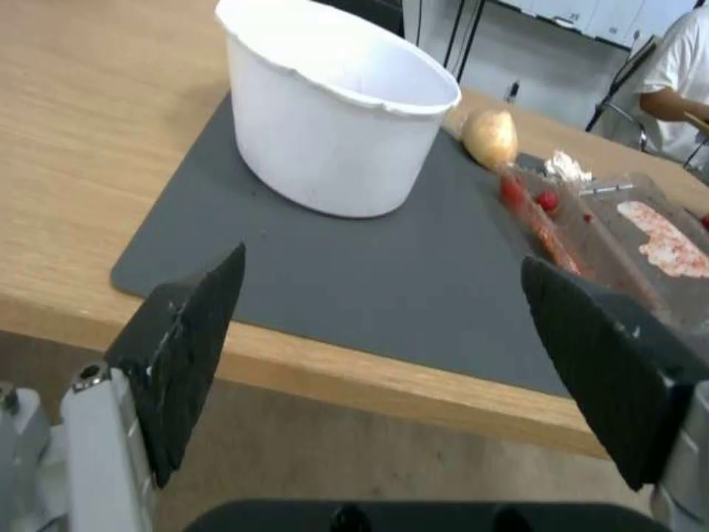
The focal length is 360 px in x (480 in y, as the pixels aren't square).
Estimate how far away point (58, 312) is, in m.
0.204
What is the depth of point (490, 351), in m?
0.269
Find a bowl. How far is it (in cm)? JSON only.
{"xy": [332, 126], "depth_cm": 26.5}
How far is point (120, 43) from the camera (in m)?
0.434
